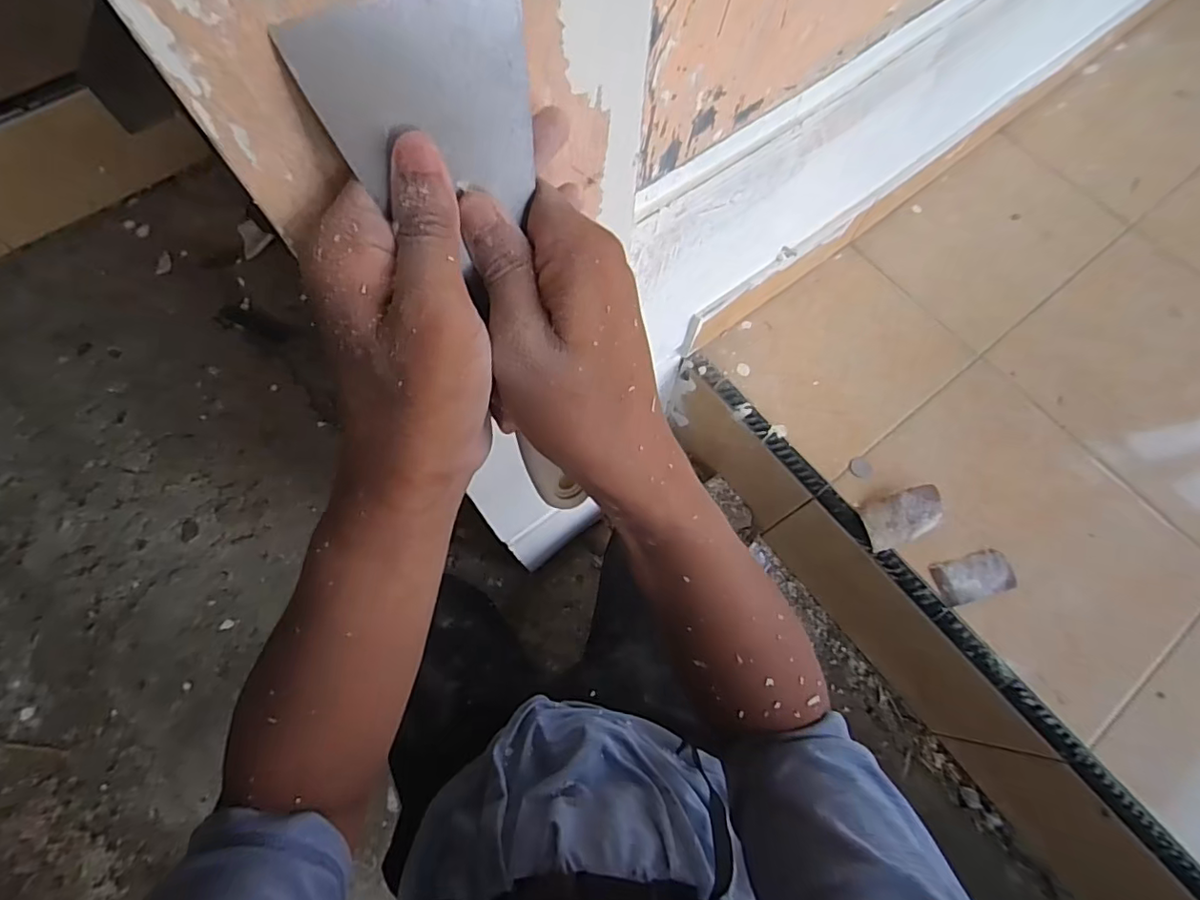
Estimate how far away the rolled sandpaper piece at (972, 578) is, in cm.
69.9
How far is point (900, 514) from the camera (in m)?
0.699
